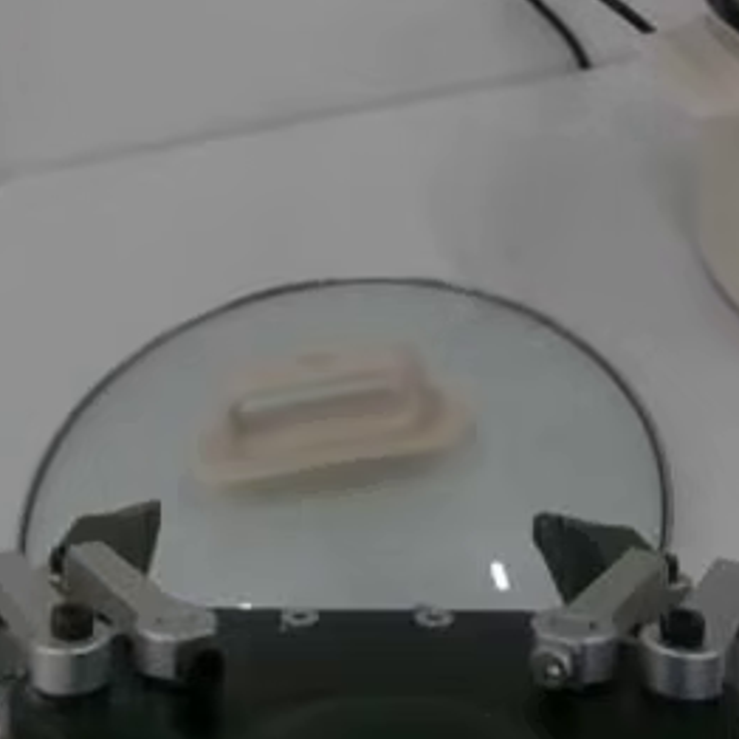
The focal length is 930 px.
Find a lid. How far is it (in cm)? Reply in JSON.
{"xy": [356, 427], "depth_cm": 38.8}
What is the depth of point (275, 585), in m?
0.376
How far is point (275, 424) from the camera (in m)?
0.390
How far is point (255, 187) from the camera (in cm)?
63.1
